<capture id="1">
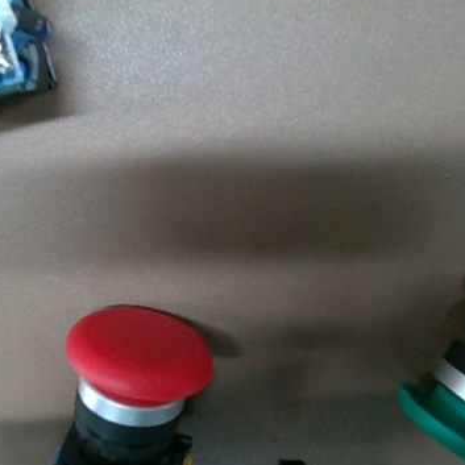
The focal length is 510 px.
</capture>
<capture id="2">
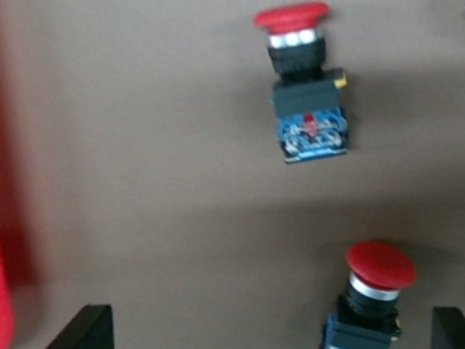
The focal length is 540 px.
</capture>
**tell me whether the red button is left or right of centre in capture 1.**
Left

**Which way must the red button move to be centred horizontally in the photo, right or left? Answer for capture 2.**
Left

